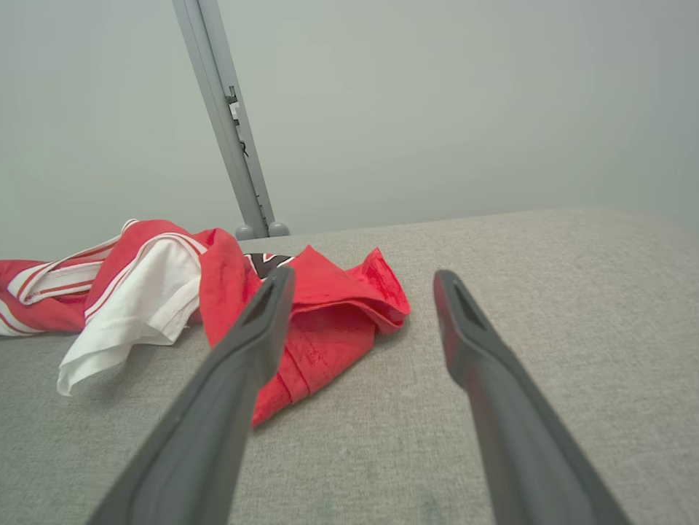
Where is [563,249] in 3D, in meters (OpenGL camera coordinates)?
(0.199, 0.013, -0.319)

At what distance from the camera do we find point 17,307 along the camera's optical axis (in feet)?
0.994

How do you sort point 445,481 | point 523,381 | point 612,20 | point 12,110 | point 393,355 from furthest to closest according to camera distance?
point 12,110 → point 612,20 → point 393,355 → point 445,481 → point 523,381

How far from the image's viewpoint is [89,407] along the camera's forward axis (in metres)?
0.233

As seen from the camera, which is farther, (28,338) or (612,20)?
(612,20)

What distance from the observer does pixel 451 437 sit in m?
0.185

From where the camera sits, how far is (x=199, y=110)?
0.624 meters

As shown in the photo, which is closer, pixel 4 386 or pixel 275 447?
pixel 275 447

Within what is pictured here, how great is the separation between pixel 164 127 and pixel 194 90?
9.1 cm

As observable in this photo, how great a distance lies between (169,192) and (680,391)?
781mm

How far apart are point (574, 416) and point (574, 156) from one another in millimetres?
589

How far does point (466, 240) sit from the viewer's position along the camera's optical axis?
35.6 centimetres

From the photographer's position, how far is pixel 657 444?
0.164 meters

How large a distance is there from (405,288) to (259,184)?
49.0cm

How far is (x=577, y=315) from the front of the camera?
245 millimetres

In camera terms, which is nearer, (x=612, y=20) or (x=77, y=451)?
(x=77, y=451)

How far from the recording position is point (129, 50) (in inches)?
22.69

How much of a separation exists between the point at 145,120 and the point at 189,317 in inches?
20.31

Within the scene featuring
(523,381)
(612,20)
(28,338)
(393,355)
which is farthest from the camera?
(612,20)

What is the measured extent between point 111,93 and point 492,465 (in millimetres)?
770

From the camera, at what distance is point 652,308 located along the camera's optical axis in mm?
240

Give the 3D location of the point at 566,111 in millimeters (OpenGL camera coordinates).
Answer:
(368, 257, -576)

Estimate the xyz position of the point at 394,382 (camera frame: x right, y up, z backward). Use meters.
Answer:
(0.028, -0.074, -0.218)
